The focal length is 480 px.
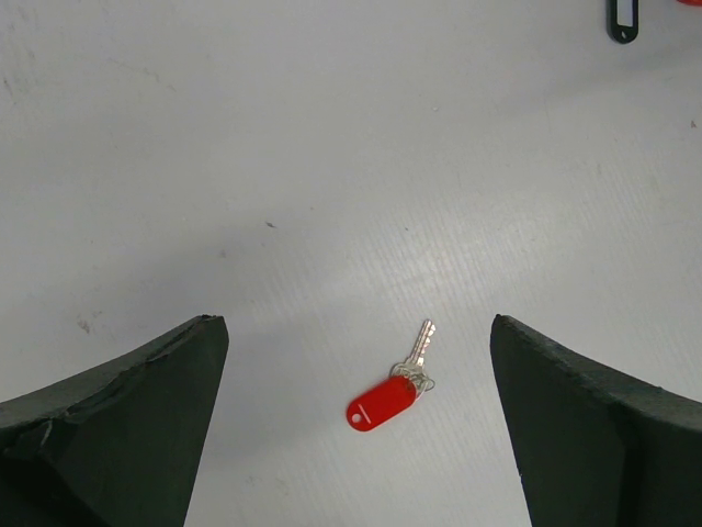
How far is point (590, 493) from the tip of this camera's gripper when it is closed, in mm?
81

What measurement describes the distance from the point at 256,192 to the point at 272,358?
0.361 feet

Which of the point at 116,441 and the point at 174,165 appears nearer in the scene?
the point at 116,441

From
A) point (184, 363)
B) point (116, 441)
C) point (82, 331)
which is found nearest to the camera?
point (116, 441)

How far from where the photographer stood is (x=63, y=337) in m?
0.311

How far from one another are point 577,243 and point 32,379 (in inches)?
14.72

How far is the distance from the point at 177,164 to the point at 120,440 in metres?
0.261

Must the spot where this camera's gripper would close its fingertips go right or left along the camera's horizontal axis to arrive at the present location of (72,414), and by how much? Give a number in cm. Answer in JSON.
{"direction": "left", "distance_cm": 4.5}

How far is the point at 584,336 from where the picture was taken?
323 mm

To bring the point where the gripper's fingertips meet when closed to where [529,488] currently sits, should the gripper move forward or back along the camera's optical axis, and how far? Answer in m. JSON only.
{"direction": "back", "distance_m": 0.035}

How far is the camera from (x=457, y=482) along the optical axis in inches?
12.48

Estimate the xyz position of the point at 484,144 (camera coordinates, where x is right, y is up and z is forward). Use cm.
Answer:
(9.1, 8.1, 32.5)

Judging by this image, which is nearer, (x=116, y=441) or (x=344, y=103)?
(x=116, y=441)

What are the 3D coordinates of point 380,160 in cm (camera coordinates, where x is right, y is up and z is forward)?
(2.0, 6.9, 32.2)

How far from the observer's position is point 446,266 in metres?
0.321

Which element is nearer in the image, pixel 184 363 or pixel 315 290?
pixel 184 363

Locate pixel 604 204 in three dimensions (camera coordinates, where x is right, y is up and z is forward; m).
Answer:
(0.177, 0.041, 0.327)

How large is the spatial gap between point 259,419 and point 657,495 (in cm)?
27.8

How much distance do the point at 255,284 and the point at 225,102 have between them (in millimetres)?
123

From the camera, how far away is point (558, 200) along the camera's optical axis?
32.5 centimetres

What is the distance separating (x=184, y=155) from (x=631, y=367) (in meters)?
0.336

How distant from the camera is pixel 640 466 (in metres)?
0.068

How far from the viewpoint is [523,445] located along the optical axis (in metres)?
0.118

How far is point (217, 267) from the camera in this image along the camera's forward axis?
316 millimetres

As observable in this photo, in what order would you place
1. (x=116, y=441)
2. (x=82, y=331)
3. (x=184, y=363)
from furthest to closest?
1. (x=82, y=331)
2. (x=184, y=363)
3. (x=116, y=441)

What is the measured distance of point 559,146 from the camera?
32.7 centimetres

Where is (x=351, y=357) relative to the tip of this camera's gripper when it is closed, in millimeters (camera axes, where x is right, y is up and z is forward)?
(-1, -43, 168)
